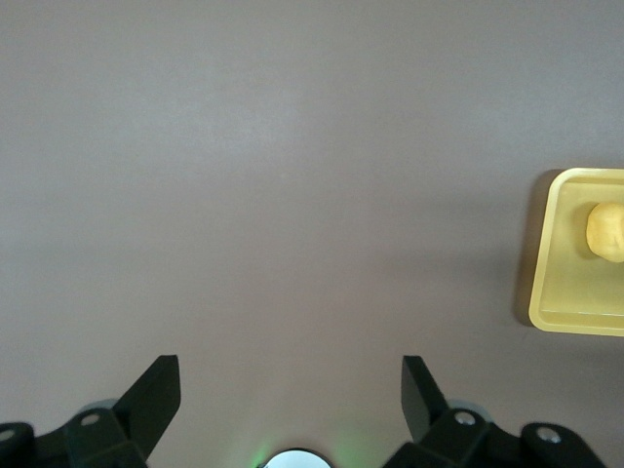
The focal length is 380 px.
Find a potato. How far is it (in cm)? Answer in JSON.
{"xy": [606, 231], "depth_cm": 54.2}
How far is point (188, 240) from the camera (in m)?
0.658
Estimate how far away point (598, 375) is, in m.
0.631
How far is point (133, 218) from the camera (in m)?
0.661
